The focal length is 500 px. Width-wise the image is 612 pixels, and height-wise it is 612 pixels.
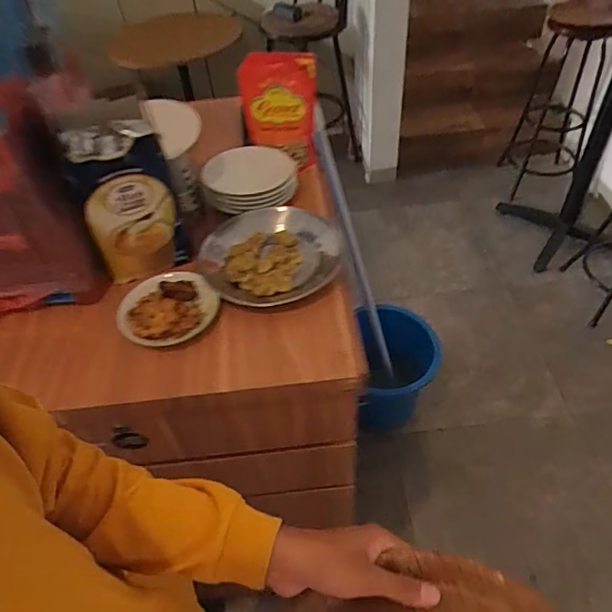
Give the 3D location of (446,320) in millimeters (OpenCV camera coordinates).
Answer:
(554, 57, 1974)

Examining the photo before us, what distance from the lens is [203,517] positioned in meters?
0.428

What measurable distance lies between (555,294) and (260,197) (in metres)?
1.583

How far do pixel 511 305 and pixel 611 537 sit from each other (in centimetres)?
88.5

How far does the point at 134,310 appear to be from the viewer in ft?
2.241

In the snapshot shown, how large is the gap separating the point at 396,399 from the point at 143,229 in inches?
36.69

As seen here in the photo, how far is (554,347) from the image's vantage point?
6.040 feet

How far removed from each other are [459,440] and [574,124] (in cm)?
161.6

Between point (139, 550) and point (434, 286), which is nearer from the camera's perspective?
point (139, 550)

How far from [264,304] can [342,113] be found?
7.211ft

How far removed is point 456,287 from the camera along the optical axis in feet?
6.741

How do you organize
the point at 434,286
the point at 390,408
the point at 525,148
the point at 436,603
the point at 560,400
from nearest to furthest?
the point at 436,603 < the point at 390,408 < the point at 560,400 < the point at 434,286 < the point at 525,148

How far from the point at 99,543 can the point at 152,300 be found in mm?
343

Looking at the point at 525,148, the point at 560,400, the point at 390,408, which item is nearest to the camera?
the point at 390,408

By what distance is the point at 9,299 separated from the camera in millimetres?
719

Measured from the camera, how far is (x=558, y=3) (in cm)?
184.8

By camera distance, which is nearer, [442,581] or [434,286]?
[442,581]

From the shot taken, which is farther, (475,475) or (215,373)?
(475,475)

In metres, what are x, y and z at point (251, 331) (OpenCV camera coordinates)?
(-0.074, 0.035, 0.679)

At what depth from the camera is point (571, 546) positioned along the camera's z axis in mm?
1388

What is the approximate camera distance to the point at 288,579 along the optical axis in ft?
1.338

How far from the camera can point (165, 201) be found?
2.263ft

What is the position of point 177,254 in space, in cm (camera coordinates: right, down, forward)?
(-19.5, -7.8, 76.3)
